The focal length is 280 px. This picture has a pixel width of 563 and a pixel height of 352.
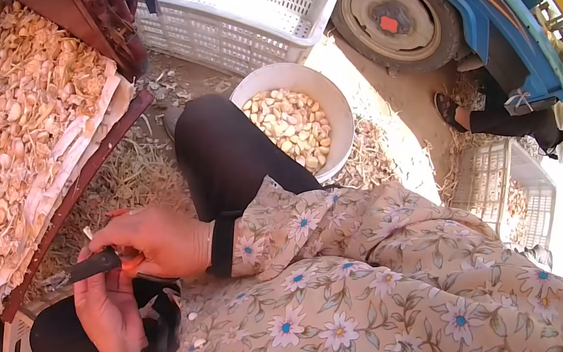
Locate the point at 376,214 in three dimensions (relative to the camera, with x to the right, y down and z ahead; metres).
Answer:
(0.085, 0.032, 0.239)

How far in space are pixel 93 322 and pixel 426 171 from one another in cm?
107.1

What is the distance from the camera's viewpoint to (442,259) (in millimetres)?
168

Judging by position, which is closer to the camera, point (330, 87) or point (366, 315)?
point (366, 315)

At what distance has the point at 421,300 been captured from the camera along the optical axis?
129mm

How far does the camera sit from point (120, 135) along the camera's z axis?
0.377 meters

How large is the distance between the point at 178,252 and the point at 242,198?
12.4 cm

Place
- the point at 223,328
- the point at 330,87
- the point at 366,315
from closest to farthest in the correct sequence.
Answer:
the point at 366,315, the point at 223,328, the point at 330,87

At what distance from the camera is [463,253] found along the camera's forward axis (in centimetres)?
15.8

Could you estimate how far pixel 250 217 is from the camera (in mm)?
283

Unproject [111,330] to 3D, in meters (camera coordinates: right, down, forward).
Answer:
(-0.170, 0.156, 0.219)

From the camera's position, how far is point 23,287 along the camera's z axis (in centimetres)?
30.2

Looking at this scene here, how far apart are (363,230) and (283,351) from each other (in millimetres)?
123

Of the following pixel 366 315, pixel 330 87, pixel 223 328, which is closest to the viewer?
pixel 366 315

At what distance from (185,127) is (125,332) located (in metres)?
0.278

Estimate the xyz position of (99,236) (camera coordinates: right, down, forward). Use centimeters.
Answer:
(-17.0, 5.4, 22.3)

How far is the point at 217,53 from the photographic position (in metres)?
0.741

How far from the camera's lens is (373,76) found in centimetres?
98.2

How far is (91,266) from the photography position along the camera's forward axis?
0.638 feet

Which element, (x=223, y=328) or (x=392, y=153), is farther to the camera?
(x=392, y=153)

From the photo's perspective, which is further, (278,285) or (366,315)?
(278,285)

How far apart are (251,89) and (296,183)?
31.6cm

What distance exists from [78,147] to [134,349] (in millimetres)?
287
